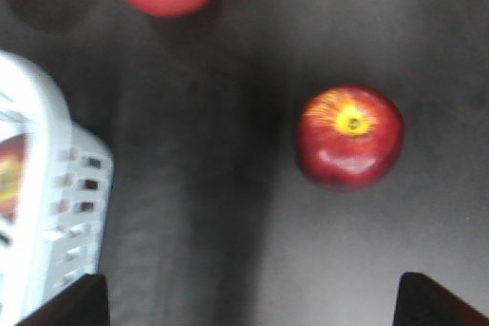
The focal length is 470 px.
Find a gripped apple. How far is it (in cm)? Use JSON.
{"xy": [350, 129], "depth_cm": 31.2}
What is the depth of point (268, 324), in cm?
38.0
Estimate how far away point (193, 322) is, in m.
0.384
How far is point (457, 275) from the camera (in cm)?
37.1
